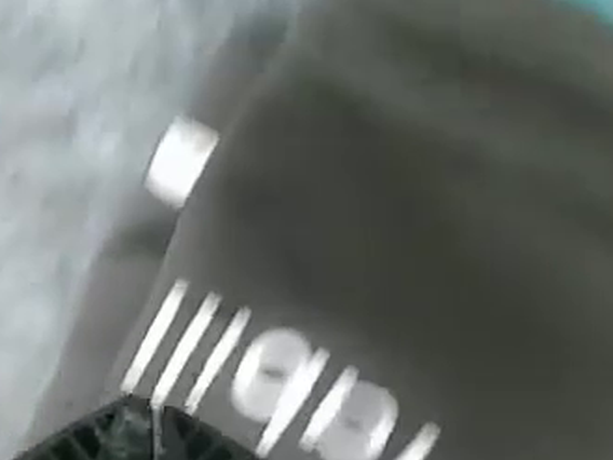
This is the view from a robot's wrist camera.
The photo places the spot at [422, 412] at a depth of 15 centimeters.
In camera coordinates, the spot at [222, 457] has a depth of 12 centimeters.
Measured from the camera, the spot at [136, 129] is 16 centimeters away.
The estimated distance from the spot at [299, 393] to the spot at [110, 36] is 7 centimeters.
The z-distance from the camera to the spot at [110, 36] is 15 centimeters.
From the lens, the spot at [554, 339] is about 15 centimeters away.
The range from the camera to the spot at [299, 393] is 15 centimeters.
